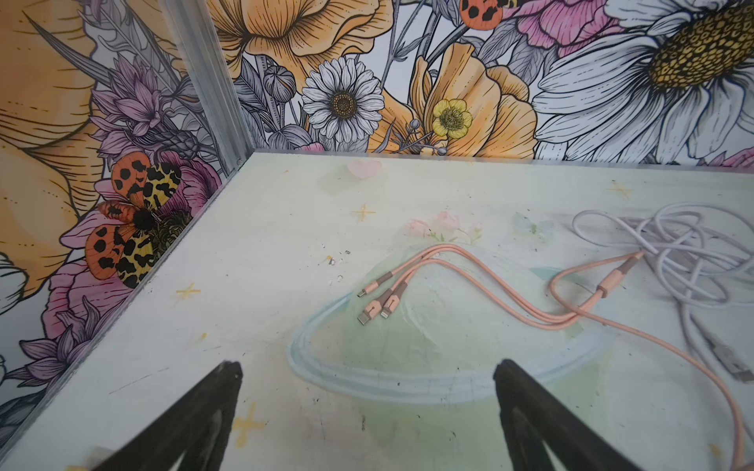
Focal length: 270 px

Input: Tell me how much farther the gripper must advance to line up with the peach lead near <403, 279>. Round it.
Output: 14cm
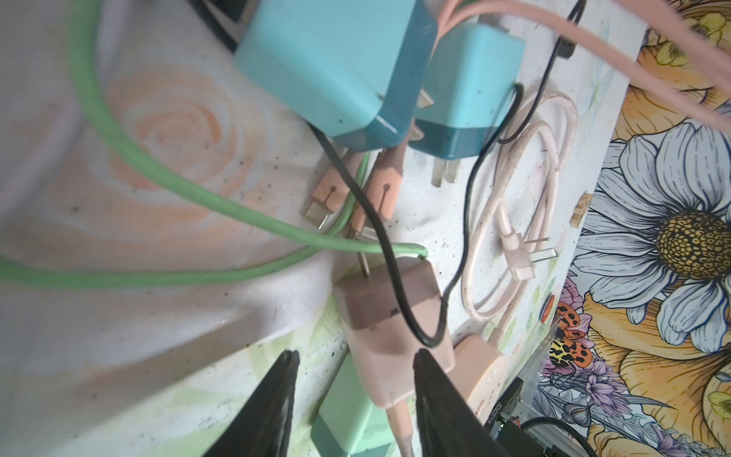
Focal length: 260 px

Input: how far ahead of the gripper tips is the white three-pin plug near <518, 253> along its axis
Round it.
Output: 11cm
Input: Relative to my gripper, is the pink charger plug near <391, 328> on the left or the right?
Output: Right
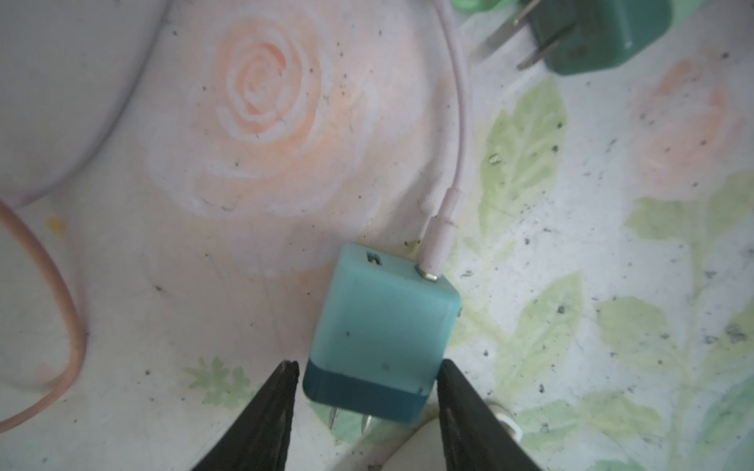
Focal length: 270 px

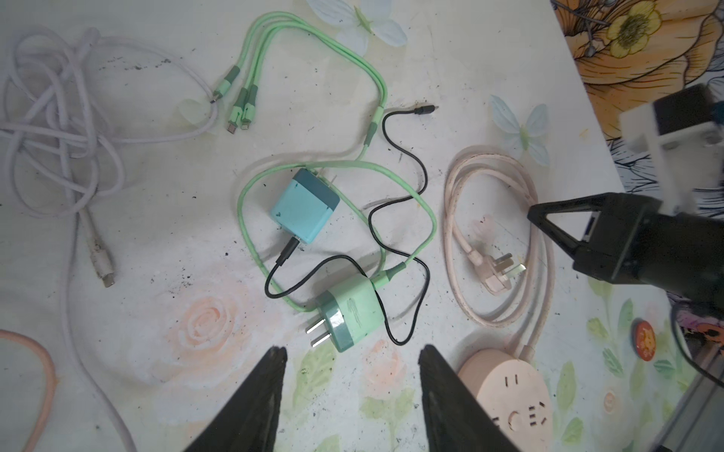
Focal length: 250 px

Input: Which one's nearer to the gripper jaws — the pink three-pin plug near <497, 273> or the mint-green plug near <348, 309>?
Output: The mint-green plug
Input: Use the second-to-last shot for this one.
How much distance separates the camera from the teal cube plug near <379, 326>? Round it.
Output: 8cm
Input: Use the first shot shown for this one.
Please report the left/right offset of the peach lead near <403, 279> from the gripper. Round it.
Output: Right: 4cm
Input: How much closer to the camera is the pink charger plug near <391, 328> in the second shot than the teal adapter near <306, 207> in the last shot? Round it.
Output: 10cm
